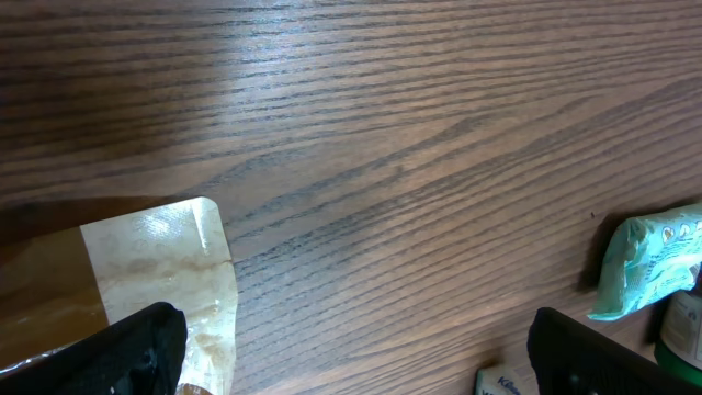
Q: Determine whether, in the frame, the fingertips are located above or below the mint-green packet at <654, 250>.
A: Below.
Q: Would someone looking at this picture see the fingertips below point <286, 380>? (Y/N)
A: N.
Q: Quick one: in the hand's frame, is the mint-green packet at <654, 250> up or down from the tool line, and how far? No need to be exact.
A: 0.06 m down.
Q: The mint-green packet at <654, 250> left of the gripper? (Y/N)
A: N
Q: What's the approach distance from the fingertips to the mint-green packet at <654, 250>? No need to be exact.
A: Approximately 0.12 m.
